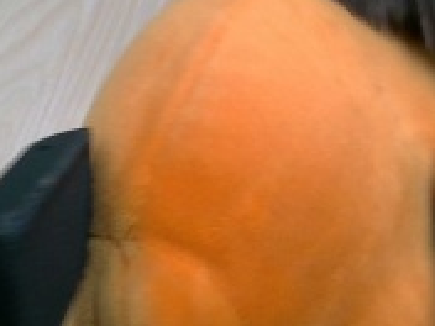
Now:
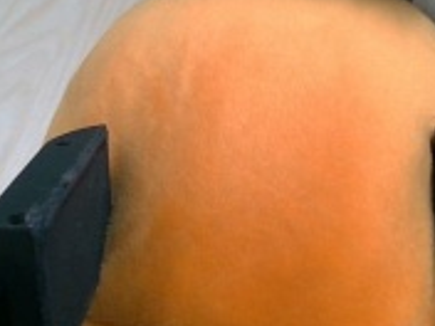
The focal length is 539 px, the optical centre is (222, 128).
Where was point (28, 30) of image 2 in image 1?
[10, 66]
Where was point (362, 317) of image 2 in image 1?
out of view
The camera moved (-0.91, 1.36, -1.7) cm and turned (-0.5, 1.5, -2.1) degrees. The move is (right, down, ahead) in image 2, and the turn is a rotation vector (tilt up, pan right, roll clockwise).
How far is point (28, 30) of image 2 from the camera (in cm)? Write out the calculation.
Match in image 1: (10, 66)
Lens distortion: small
Without the rotation = (10, 66) rotated by (0.5, -1.5, 2.1) degrees = (-4, 52)
Disparity in x = -4 - 28 = -32 px
Pixels from centre = -4 - 222 = -226 px
Depth = (focal length × move right - pixels from centre × move ahead) / disparity = (539 × (-0.91) - (-226) × (-1.7)) / (-32) = (-490.49 - 384.2) / (-32) = -874.69 / (-32) = 27.3 cm
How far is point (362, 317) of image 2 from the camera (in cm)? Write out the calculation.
Match in image 1: out of view, so can't triangulate
Estimated depth ≈ 8.0 cm
